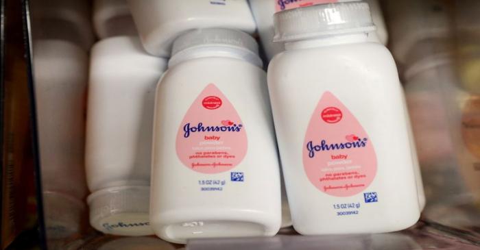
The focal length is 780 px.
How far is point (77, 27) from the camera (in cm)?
42.3
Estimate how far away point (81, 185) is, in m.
0.40
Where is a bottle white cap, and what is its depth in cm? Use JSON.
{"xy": [217, 41], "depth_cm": 36.8}
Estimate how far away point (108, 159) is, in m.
0.39
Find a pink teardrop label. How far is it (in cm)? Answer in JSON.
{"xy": [337, 151], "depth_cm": 34.6}
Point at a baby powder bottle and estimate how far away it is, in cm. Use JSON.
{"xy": [214, 141], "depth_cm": 35.0}
